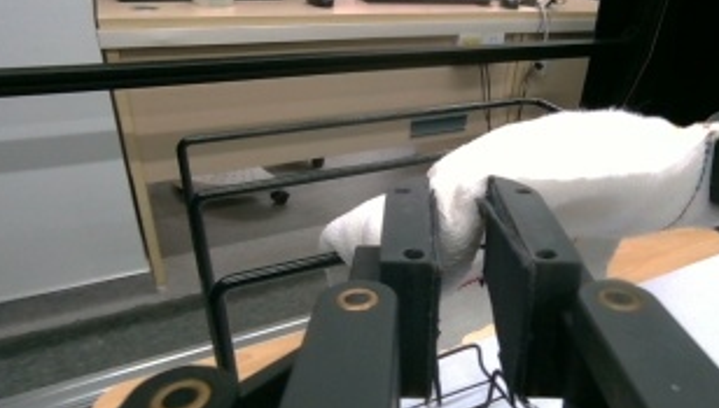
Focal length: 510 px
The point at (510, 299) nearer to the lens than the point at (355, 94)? Yes.
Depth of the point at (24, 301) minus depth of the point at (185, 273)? -0.207m.
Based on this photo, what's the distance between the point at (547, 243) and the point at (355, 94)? 1.447m.
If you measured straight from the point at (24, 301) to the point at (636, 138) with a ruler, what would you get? 1.531m.
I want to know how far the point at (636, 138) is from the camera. 0.138m.
